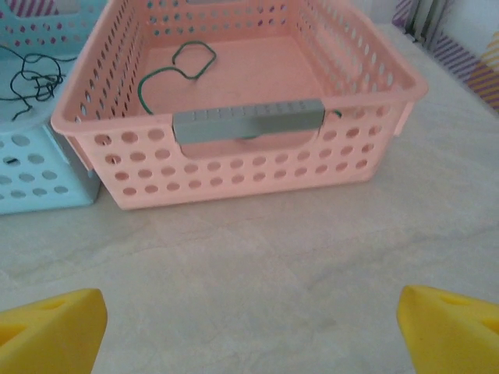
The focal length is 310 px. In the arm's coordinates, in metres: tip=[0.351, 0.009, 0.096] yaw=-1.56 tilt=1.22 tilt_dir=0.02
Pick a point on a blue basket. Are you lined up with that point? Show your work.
Blue basket: pixel (31, 175)
Going straight down, the gripper lands at: (256, 373)
Gap right in the image ≈ -0.143 m
Gap up in the image ≈ 0.106 m
Image right, in the arm's axes = (cos(yaw), sin(yaw)) = (cos(-1.56), sin(-1.56)) = (0.011, -1.000)
Image up, in the arm's axes = (-sin(yaw), cos(yaw)) = (1.000, 0.011)
Move = gap right × image right + gap up × image up = -0.143 × (0.011, -1.000) + 0.106 × (1.000, 0.011) = (0.104, 0.144) m
Goal = tip + move = (0.351, 0.009) + (0.104, 0.144) = (0.455, 0.153) m
Length of the move = √(0.104² + 0.144²) = 0.178 m
Lined up (within 0.02 m)? 0.178 ≥ 0.02, so no
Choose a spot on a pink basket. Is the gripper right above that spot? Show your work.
Pink basket: pixel (249, 167)
Going straight down, the gripper lands at: (256, 373)
Gap right in the image ≈ 0.000 m
Gap up in the image ≈ 0.109 m
Image right, in the arm's axes = (cos(yaw), sin(yaw)) = (cos(-1.56), sin(-1.56)) = (0.011, -1.000)
Image up, in the arm's axes = (-sin(yaw), cos(yaw)) = (1.000, 0.011)
Move = gap right × image right + gap up × image up = 0.000 × (0.011, -1.000) + 0.109 × (1.000, 0.011) = (0.109, 0.001) m
Goal = tip + move = (0.351, 0.009) + (0.109, 0.001) = (0.460, 0.010) m
Length of the move = √(0.109² + 0.001²) = 0.109 m
Lined up (within 0.02 m)? 0.109 ≥ 0.02, so no
